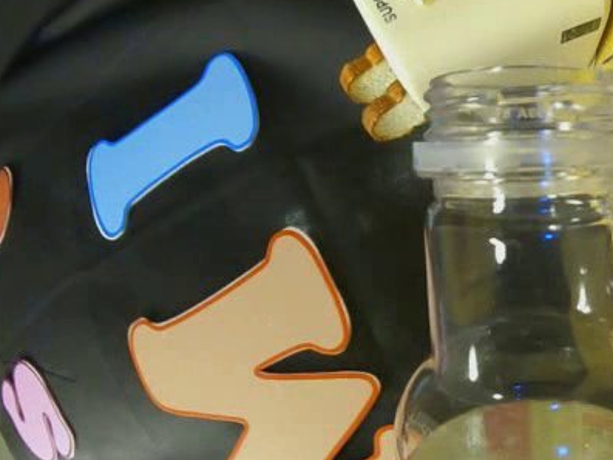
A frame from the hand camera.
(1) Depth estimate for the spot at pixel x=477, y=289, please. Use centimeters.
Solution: I'd estimate 7.4 cm.
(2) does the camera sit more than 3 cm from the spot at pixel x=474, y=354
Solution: Yes
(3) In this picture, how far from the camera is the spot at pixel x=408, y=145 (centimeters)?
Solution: Depth: 52.0 cm.
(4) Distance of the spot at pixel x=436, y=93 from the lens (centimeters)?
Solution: Looks like 7.6 cm.
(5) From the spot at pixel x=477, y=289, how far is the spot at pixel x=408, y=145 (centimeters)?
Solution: Somewhere around 46.7 cm.
